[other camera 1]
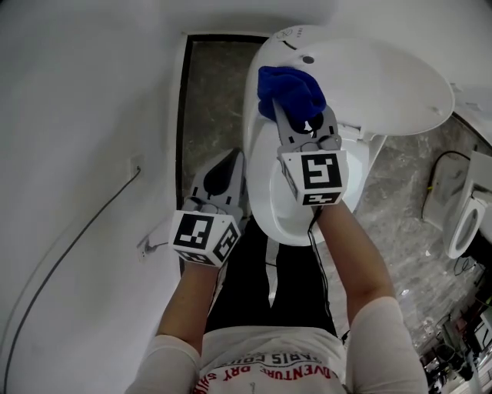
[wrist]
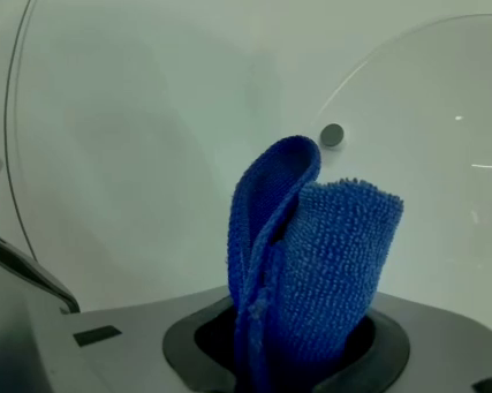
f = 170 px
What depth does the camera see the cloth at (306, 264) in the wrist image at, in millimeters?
52 mm
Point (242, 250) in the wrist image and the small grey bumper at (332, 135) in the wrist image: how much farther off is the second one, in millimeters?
294 mm
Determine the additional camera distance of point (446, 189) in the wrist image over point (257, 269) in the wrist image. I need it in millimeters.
130 mm
